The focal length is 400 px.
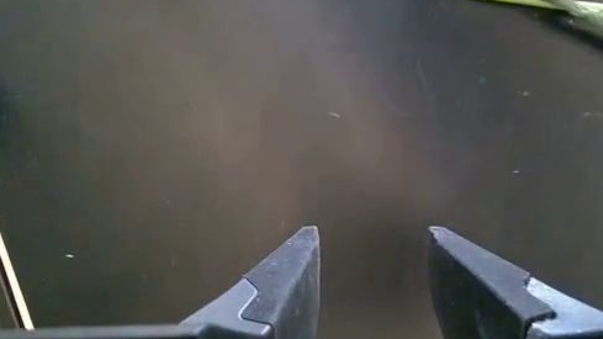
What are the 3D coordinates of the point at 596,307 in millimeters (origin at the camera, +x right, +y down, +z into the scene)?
(124, 58, 155)

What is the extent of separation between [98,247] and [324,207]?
11.4 centimetres

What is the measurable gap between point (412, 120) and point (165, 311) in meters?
0.15

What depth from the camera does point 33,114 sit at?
0.735ft

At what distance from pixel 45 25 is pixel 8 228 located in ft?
0.36

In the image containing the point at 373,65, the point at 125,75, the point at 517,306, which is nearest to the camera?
the point at 517,306

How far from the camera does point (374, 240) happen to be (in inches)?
7.03

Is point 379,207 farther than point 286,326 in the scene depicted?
Yes

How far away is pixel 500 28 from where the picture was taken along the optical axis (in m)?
0.18

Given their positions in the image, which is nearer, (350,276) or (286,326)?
(286,326)

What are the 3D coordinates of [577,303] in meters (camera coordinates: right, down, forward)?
(0.045, 0.022, 0.060)

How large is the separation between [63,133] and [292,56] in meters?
0.12

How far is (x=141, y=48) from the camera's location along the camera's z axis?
21.6 cm

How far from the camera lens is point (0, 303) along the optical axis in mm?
212

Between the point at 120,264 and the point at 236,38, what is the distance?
0.408 feet

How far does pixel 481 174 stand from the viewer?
0.17 meters

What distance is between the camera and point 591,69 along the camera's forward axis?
6.59 inches

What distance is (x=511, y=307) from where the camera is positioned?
61 millimetres

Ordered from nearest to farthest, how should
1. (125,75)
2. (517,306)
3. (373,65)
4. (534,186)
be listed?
(517,306) < (534,186) < (373,65) < (125,75)

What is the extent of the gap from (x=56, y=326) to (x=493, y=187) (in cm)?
21.8

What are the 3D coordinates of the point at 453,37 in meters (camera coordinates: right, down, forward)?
(0.071, -0.062, 0.182)

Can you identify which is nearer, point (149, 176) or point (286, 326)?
point (286, 326)

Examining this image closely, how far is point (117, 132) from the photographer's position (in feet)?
0.70
